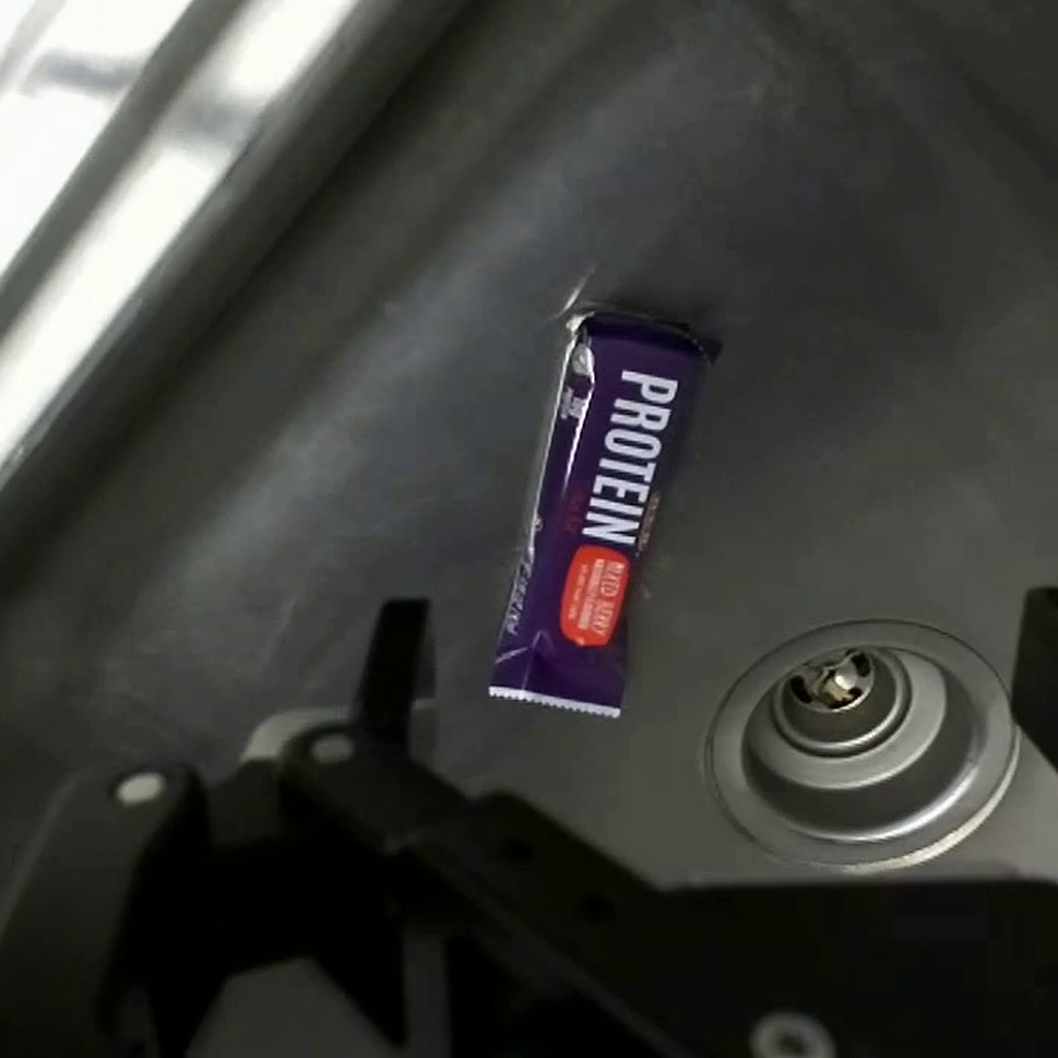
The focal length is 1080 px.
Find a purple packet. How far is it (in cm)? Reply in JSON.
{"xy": [639, 361], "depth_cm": 32.7}
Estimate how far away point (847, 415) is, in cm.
35.2
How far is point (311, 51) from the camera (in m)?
0.193
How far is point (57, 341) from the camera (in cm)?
21.3
